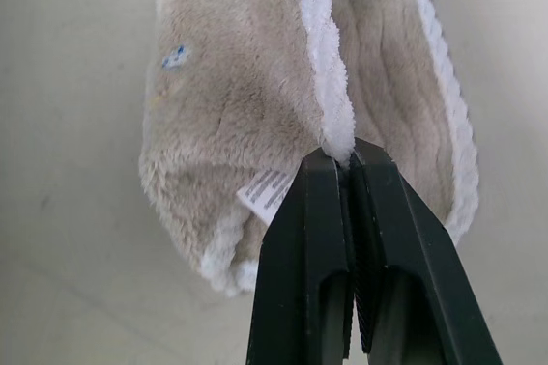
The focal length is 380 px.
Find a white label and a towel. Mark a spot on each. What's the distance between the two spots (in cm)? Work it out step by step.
White label: pixel (263, 195), depth ≈ 10.6 cm
Towel: pixel (302, 43), depth ≈ 9.9 cm
Gap in the image plane ≈ 4.2 cm
Depth gap = 10.6 − 9.9 = 0.7 cm
Distance = √(gap in the image plane² + depth gap²) = √(4.2² + 0.7²) = 4.3 cm
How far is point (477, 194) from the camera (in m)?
0.138
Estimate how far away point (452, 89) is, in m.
0.143
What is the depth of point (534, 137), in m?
0.153
